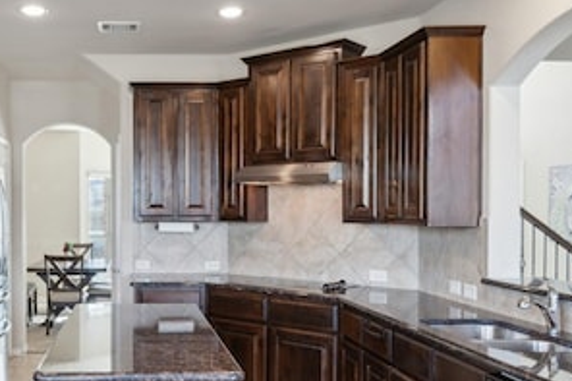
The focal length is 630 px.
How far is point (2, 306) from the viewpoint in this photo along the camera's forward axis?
178 inches

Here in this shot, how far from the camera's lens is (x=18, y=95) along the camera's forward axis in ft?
19.9

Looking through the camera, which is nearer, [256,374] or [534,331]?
[534,331]

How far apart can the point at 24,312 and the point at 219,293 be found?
2482 mm

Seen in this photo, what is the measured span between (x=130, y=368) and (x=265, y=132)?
2936 mm

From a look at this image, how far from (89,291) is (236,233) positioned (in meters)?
3.57

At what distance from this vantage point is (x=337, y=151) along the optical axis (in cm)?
451

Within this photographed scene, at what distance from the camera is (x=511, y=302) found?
3.52m

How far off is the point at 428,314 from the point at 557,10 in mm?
1589

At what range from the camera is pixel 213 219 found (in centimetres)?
504

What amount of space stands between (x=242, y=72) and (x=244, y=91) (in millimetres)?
453

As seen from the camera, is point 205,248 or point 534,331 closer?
point 534,331

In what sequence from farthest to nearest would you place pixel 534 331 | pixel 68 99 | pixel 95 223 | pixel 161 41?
pixel 95 223 > pixel 68 99 > pixel 161 41 > pixel 534 331

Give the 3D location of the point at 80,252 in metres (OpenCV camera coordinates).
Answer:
(-2.95, 0.89, 8.69)

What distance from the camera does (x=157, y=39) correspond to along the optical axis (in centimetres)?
482

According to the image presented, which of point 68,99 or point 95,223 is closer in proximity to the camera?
point 68,99

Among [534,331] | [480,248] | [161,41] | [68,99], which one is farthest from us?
[68,99]

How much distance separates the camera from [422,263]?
15.2 feet

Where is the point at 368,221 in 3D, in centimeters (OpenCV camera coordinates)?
(51, 21, 438)

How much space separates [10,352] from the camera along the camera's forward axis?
5771mm

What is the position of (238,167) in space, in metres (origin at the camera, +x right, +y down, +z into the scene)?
(-0.38, -0.18, 4.97)

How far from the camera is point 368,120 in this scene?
172 inches

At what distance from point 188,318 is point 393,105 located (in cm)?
191
